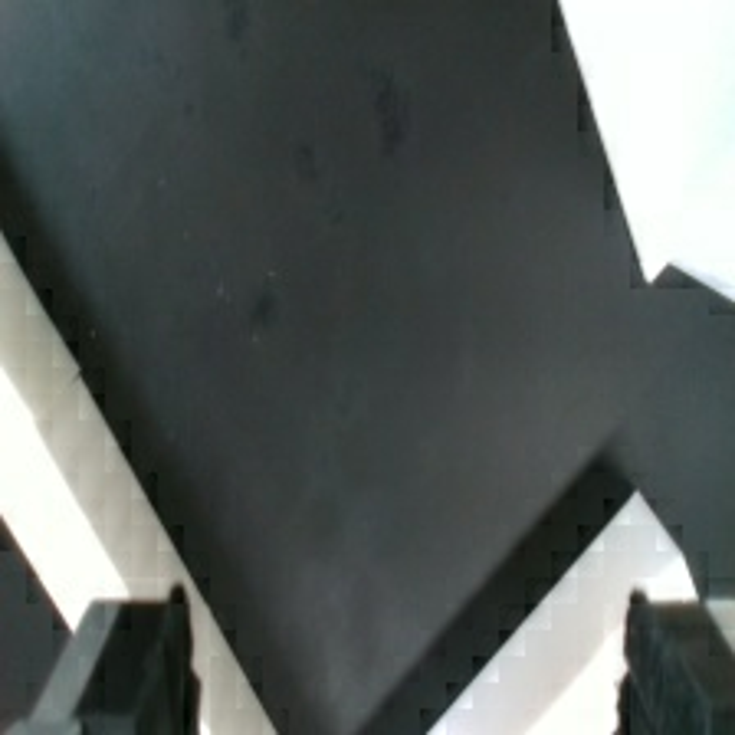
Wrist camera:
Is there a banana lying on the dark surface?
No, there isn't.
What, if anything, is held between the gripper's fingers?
Nothing
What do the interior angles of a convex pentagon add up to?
They add up to 540 degrees.
Could you tell me how far apart the surface at (x=257, y=352) and the spot at (x=674, y=132) really are?
Around 15.5 centimeters
What is the depth value of the spot at (x=674, y=132)?
Around 18.3 centimeters
i need the depth for the surface at (x=513, y=566)
Around 20.9 centimeters
Of the surface at (x=700, y=214) and the surface at (x=41, y=474), which sits deeper in the scene?
The surface at (x=700, y=214)
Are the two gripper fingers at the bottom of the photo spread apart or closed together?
They are spread apart.
